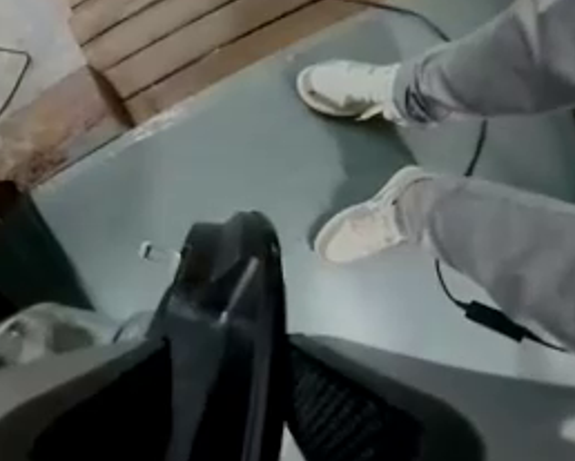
**distance camera the spot at pixel (469, 12)
(Unit: mm)**
611 mm

**How far off is the spot at pixel (469, 12) from the spot at pixel (63, 197)? (Unit: mm)**
943 mm

**Depth of the spot at pixel (63, 197) from the viewer? (Unit: mm)**
565 mm

**Determine the distance from the spot at pixel (56, 161) to the spot at pixel (273, 67). (Unit: mm)**
468 mm

**how about the spot at pixel (524, 163), is it farther than 300 mm from the camera
Answer yes or no.**
yes

**Let me know whether the spot at pixel (228, 154) is farther from the camera than 800 mm. Answer yes or no.**
no

**Estimate the distance between the camera and the spot at pixel (181, 183). (Unit: mm)**
599 mm

**Could you estimate how far the spot at pixel (56, 161) is from the camera? (Unit: mm)**
549 mm

